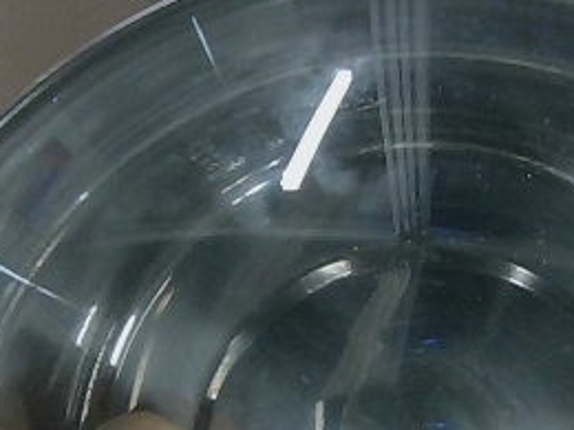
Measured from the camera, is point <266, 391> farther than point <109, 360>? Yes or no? yes
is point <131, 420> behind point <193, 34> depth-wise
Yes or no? yes
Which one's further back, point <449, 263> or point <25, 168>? point <449, 263>
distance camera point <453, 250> approx. 28.1 cm
